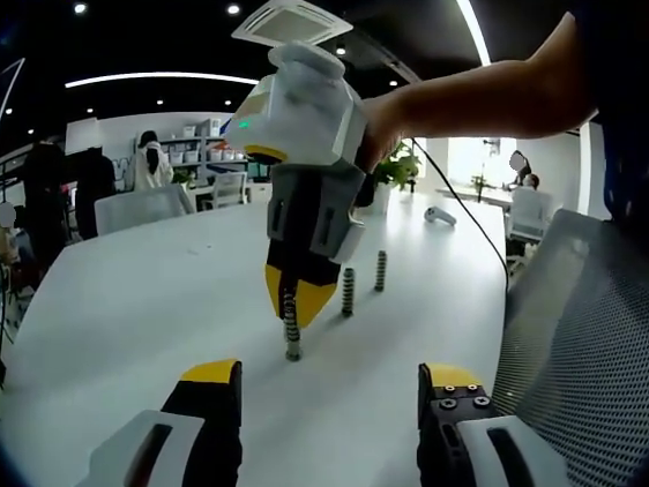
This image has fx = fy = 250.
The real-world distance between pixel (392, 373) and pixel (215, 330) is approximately 20 centimetres.
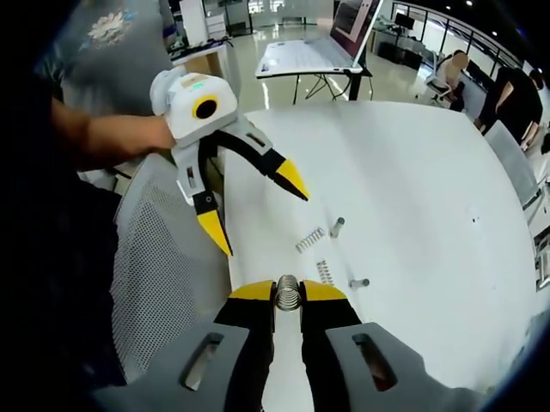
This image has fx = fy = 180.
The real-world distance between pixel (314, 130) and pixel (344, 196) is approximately 20 centimetres.
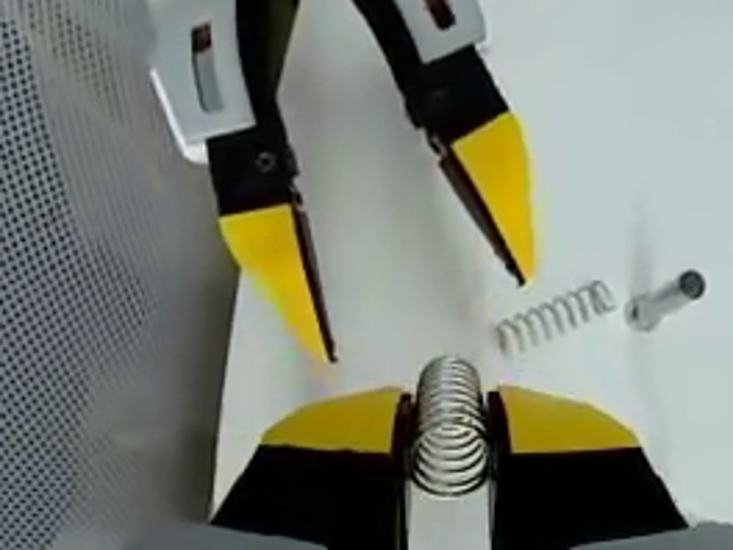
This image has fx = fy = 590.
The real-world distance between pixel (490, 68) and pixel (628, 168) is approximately 9 centimetres.
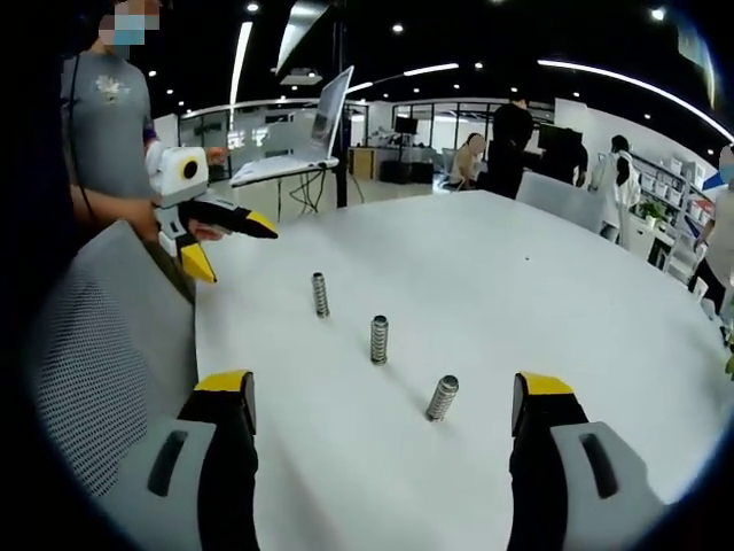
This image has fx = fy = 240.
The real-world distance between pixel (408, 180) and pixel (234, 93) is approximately 466 centimetres.
